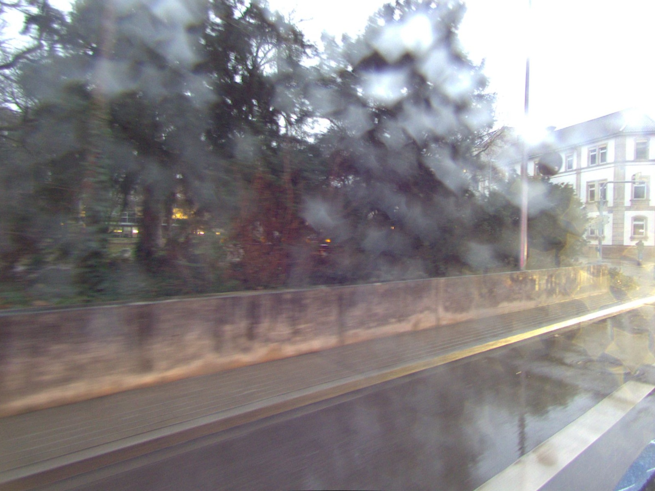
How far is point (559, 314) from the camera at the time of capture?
8045 mm

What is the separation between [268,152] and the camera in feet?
25.2

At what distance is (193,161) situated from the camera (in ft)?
31.0

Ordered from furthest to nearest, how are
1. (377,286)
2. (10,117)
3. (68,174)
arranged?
(377,286)
(68,174)
(10,117)

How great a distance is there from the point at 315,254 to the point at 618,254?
4415cm

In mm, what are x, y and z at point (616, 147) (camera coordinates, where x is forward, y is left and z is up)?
(40847, -29661, 9626)

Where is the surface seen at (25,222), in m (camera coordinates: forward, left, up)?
(8.63, 6.29, 0.46)

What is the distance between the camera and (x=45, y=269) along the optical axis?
873cm

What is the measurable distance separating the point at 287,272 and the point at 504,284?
169 inches

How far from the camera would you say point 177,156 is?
934 cm

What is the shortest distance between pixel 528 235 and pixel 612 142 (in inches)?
1616

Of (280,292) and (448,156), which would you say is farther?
(448,156)

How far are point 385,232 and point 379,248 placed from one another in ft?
1.79

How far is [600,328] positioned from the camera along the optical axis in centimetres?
1140

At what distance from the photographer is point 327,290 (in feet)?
24.3

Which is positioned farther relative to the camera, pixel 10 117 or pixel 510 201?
pixel 510 201

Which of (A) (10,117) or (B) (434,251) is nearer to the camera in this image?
(A) (10,117)

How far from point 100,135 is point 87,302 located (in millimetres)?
2489

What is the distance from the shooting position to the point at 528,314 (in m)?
8.12

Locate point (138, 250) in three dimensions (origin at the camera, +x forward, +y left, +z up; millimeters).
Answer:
(10990, 5040, -125)

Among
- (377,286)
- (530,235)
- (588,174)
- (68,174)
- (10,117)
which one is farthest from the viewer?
(588,174)

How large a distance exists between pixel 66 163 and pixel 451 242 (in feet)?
29.6

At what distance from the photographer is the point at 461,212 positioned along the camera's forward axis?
9.67 metres
